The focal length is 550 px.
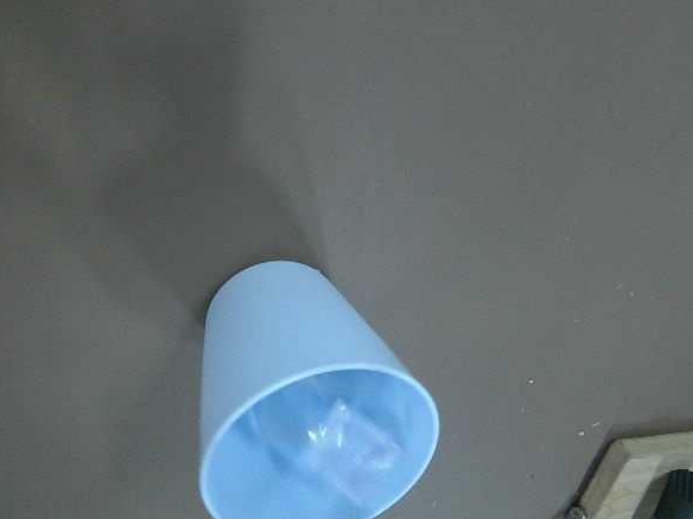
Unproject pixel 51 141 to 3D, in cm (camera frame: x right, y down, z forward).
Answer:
(-9.9, -4.0, 18.5)

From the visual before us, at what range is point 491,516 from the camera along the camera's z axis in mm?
364

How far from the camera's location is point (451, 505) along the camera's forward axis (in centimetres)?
34.5

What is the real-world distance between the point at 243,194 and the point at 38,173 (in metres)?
0.07

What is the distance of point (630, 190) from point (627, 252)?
0.04 meters

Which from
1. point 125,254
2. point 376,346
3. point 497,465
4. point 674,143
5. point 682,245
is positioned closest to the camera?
point 376,346

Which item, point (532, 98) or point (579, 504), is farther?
point (579, 504)

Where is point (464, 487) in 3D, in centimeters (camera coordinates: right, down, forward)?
(7.3, 14.1, 34.1)

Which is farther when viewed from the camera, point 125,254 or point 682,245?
point 682,245

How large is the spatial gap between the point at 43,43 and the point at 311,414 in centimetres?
16.5

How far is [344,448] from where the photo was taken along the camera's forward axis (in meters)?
0.21

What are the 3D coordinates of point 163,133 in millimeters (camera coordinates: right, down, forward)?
(-64, -44, 194)

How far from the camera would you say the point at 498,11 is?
207 millimetres

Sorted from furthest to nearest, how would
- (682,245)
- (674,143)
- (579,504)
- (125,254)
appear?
(579,504) → (682,245) → (674,143) → (125,254)

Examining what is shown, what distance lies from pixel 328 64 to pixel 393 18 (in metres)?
0.03

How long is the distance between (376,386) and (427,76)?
0.12 meters

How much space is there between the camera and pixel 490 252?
260 millimetres

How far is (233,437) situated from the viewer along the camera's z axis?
19.9cm

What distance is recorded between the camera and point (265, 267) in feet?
0.73

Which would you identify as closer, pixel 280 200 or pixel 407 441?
pixel 407 441

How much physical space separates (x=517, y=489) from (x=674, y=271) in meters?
0.17

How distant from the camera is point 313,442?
220mm

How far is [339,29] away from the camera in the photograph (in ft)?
0.64
